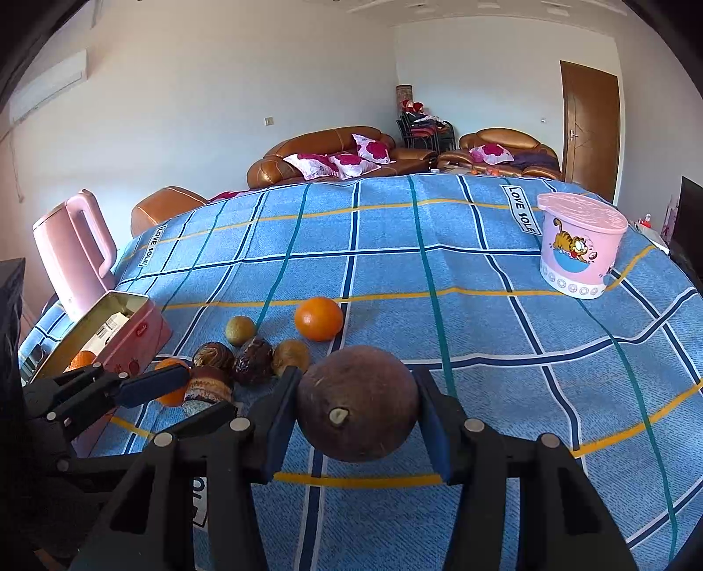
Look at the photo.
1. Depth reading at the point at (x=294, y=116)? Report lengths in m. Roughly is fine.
2.4 m.
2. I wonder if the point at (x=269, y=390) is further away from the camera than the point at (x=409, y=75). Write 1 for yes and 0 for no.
0
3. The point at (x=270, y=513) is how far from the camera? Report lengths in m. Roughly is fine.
0.1 m.
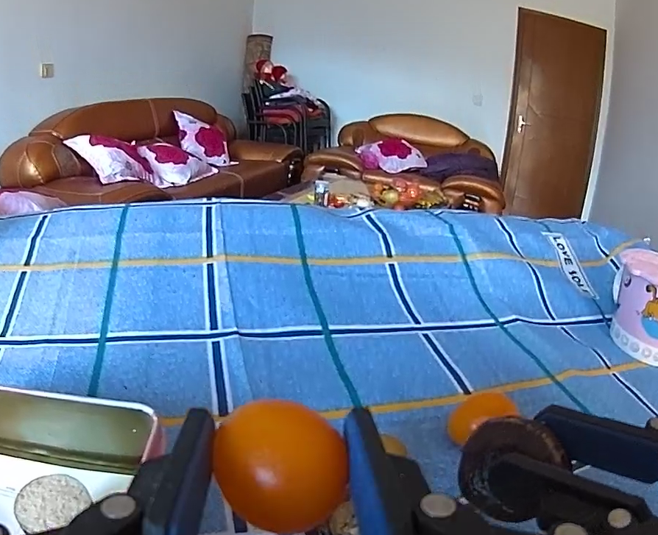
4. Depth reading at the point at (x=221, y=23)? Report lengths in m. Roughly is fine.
3.6 m.
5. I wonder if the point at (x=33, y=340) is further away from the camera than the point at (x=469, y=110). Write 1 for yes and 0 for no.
0
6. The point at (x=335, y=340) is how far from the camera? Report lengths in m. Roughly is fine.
0.3 m.
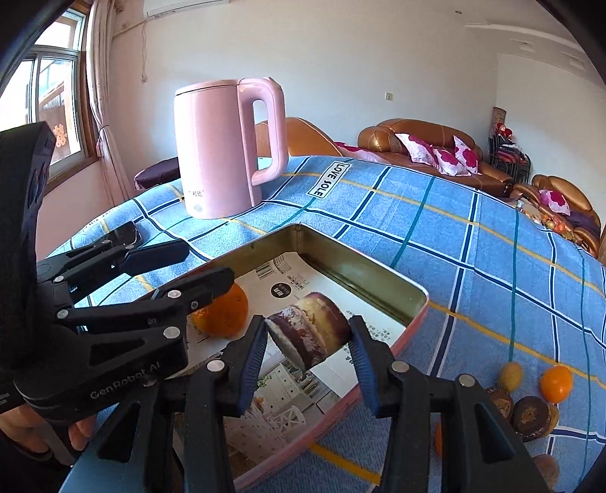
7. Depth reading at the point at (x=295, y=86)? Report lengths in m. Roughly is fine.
1.8 m.
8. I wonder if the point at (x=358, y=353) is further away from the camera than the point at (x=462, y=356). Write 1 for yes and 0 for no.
0
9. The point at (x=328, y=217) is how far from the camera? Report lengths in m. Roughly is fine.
0.3 m.
